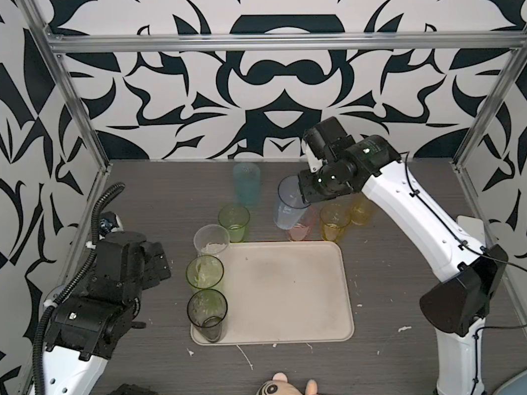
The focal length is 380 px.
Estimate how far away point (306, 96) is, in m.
1.11
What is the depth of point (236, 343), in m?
0.86
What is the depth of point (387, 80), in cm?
106.8
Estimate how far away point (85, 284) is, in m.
0.52
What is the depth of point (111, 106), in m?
1.12
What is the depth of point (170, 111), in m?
1.14
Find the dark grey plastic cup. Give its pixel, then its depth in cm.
(207, 315), 87.3 cm
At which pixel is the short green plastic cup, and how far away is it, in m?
(235, 219), 1.071 m
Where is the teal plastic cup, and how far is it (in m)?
(246, 176), 1.089 m
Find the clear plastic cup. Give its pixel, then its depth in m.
(209, 239), 0.906 m
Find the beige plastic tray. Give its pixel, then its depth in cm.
(278, 293), 93.6 cm
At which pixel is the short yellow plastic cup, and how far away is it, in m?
(332, 220), 1.059 m
